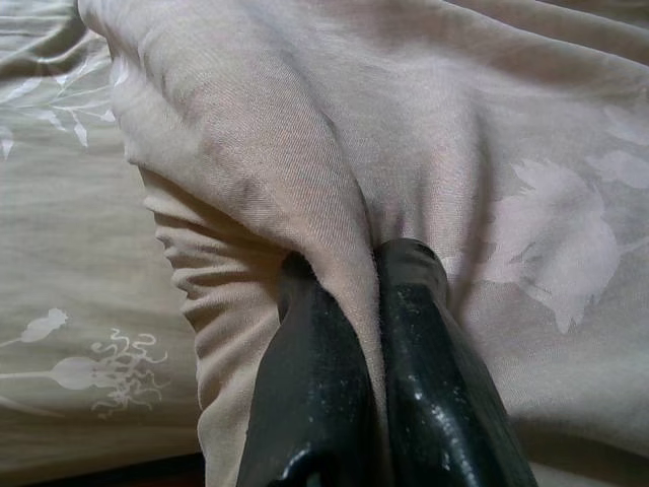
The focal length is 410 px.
### How much larger is the depth of point <60, 196> than that of point <256, 307>?
A: 0.628 meters
B: 0.196 meters
C: 0.289 meters
D: 0.426 meters
B

### How much larger is the depth of point <166, 369> than that of point <547, 202>?
A: 0.068 meters
B: 0.143 meters
B

### How much larger is the depth of point <343, 42> than that of point <518, 262>?
0.032 meters

### need distance point <166, 369> to point <66, 25>
A: 0.119 meters
B: 0.323 meters
C: 0.196 meters
B

